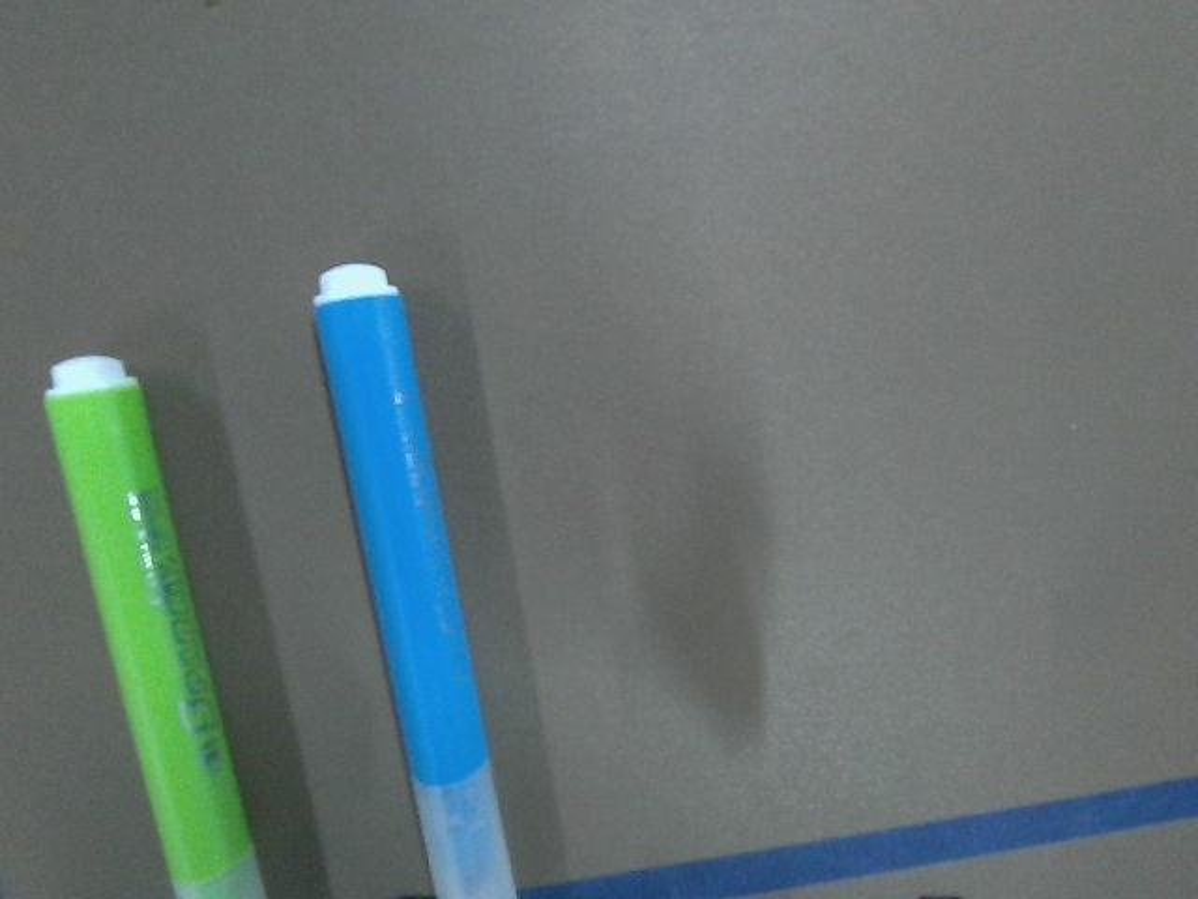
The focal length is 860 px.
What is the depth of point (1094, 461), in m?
0.188
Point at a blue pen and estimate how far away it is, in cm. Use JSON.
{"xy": [360, 308], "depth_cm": 15.5}
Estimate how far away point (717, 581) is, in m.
0.181
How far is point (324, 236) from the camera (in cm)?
16.5
